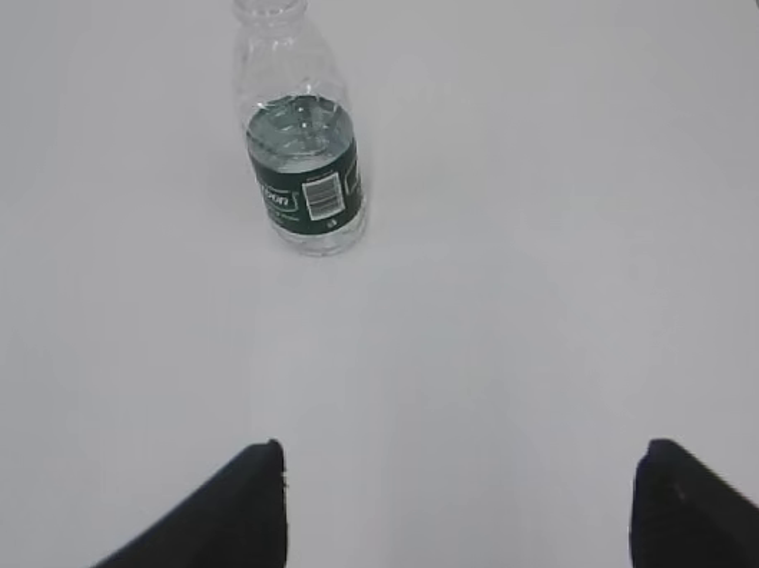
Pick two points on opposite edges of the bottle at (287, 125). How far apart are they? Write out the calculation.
Real size ≈ 5.5 cm
Endpoints: (246, 136), (351, 109)
Apparent size = √((351 − 246)² + (136 − 109)²) = 108 px
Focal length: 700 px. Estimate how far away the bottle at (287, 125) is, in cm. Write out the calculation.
Depth = focal length × real size ÷ apparent size = 700 × 5.5 ÷ 108 = 35.6 cm
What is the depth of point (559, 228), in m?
0.46
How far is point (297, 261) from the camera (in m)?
0.44
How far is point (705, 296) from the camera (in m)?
0.43
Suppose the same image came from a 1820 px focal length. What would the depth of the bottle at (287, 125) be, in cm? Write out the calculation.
Depth = focal length × real size ÷ apparent size = 1820 × 5.5 ÷ 108 = 92.7 cm
